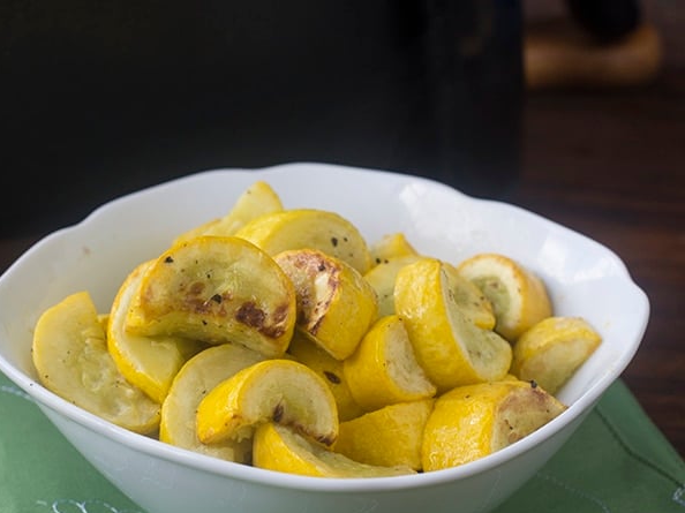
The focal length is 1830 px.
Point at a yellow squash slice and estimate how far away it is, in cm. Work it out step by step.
Location: (216, 296)
Endpoints: (137, 288), (294, 303)
Apparent span = √((294 − 137)² + (303 − 288)²) = 158 px
Actual span ≈ 4.2 cm
Depth = focal length × actual span ÷ apparent span = 1830 × 4.2 ÷ 158 = 48.6 cm
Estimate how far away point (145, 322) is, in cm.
49.0
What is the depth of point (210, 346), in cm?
50.6
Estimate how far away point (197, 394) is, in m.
0.485
